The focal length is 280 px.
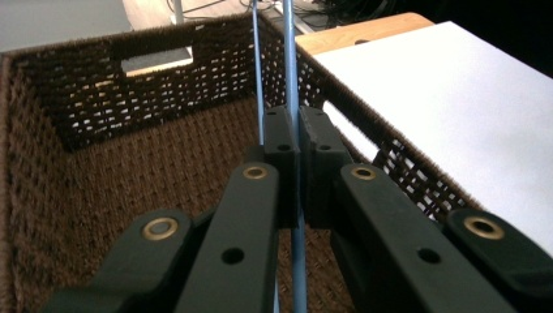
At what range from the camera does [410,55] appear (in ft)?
1.793

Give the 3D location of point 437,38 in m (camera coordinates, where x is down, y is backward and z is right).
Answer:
(-0.256, -0.608, 0.348)

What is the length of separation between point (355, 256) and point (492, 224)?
0.107 feet

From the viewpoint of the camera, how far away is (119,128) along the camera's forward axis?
34.1cm

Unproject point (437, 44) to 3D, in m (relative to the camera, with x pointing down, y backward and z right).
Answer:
(-0.234, -0.587, 0.336)

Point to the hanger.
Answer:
(291, 78)

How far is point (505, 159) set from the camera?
0.393 meters

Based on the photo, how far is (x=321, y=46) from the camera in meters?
0.573

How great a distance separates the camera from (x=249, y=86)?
1.345 ft

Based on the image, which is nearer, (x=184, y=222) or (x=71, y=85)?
(x=184, y=222)

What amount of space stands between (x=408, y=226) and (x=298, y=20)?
1999 millimetres

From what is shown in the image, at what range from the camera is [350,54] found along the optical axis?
20.67 inches

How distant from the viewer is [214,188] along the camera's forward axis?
1.006ft

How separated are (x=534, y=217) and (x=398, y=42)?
15.45 inches

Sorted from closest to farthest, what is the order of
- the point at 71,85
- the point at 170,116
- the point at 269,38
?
the point at 71,85 → the point at 269,38 → the point at 170,116

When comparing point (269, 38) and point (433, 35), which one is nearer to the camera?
point (269, 38)

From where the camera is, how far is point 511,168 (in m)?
0.383

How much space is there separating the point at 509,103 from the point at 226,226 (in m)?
0.596
